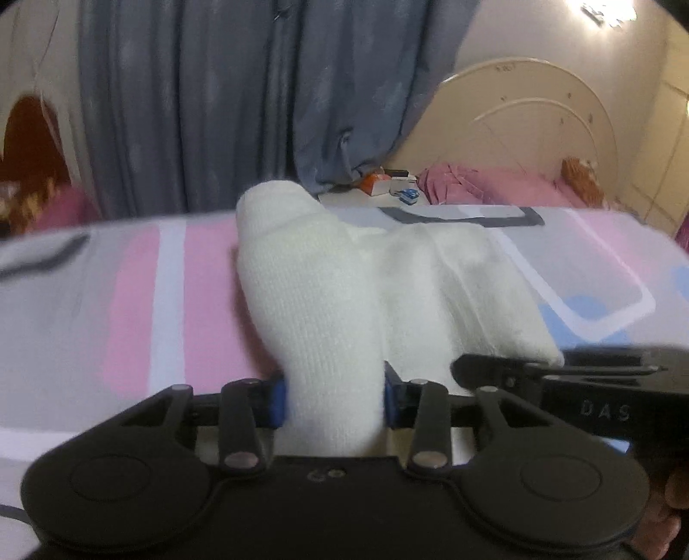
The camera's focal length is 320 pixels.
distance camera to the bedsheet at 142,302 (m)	0.208
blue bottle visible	No
